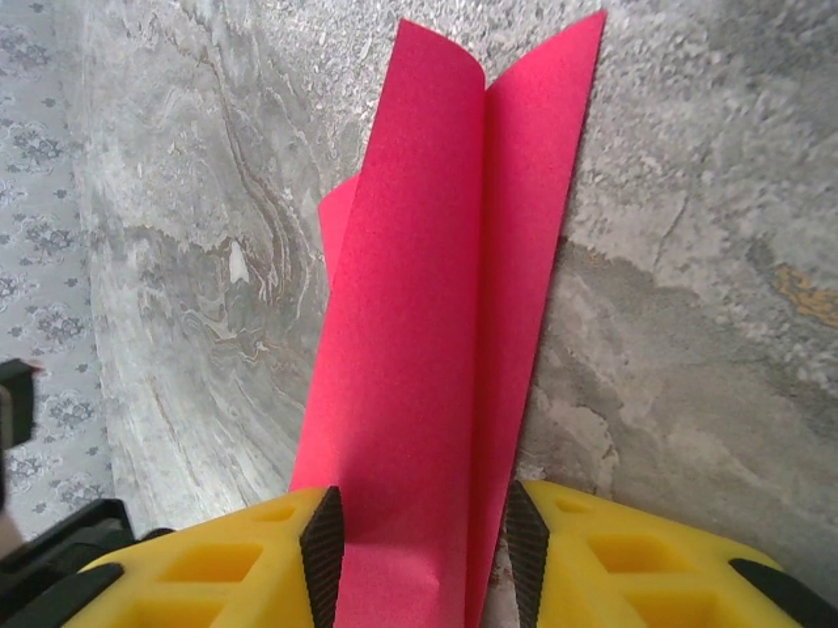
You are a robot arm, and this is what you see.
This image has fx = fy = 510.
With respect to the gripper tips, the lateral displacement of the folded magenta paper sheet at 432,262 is 1 mm to the right.
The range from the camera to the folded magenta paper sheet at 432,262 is 89 mm.
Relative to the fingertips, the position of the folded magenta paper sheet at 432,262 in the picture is higher.
